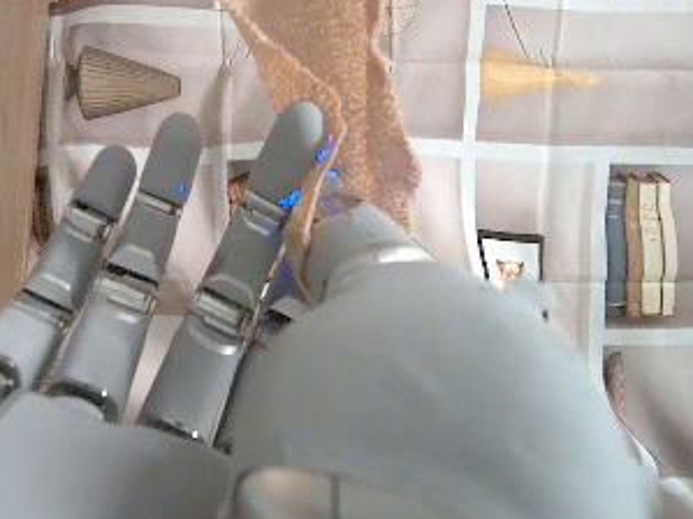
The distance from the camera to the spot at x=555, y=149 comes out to 27.8 in.
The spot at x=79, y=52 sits 22.4 in from the camera.
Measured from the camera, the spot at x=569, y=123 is 28.0 in away.
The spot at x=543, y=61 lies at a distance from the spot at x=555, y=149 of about 3.7 in.
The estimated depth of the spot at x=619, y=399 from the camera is 28.3 in.
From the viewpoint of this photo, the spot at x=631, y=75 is 28.7 in away.
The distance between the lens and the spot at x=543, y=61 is 27.5 in.
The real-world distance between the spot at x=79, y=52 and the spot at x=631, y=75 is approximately 25.4 in.
